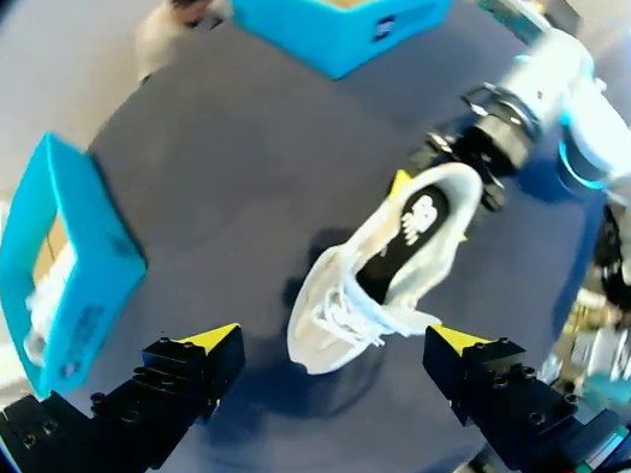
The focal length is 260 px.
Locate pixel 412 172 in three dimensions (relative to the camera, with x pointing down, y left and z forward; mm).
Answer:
(-76, -114, 278)

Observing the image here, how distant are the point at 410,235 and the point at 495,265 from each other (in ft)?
0.562

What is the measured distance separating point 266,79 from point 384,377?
48.9cm

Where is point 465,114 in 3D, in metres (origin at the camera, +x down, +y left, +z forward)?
(-0.215, -0.259, 0.351)

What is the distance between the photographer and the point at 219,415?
0.959 ft

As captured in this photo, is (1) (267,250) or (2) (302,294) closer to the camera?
(2) (302,294)

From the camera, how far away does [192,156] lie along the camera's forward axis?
0.342 meters

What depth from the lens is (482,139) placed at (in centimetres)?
19.7

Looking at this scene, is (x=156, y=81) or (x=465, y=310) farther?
(x=156, y=81)

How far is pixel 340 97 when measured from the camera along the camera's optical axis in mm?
353

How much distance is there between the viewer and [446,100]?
0.354m

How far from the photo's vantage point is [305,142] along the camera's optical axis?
0.342 m

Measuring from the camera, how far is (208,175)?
1.107ft

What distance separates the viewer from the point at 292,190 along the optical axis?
0.333 meters

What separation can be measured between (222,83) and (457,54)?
47.5cm

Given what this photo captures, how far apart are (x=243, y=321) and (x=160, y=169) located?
0.265 m

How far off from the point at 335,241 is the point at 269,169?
133 millimetres

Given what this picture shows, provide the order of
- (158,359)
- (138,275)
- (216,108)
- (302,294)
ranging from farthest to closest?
(216,108), (138,275), (302,294), (158,359)

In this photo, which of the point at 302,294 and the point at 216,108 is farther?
the point at 216,108

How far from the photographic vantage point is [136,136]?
35.1cm

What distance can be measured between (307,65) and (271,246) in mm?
310

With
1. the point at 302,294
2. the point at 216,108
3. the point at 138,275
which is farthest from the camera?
the point at 216,108

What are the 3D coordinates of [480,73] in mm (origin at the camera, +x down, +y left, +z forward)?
(-344, -337, 367)
